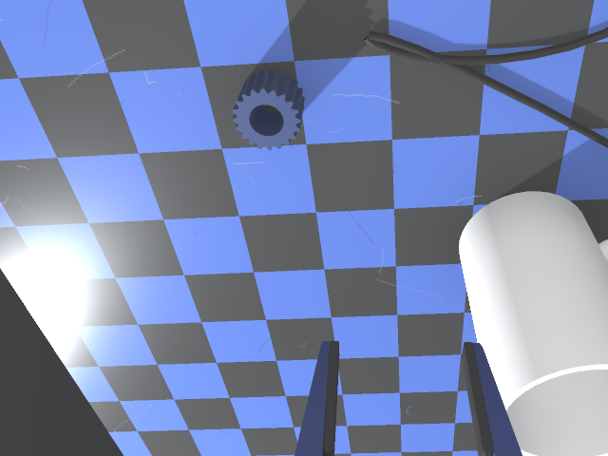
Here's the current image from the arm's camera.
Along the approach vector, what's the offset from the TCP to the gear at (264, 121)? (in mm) 132mm along the approach axis.
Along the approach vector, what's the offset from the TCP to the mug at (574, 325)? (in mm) 52mm along the approach axis.
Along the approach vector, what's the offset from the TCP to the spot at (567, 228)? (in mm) 113mm along the approach axis.
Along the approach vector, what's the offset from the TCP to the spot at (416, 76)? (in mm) 142mm along the approach axis.
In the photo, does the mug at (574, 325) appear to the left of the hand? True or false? false
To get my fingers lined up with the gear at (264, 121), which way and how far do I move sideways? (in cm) 5.6cm to the left, roughly.
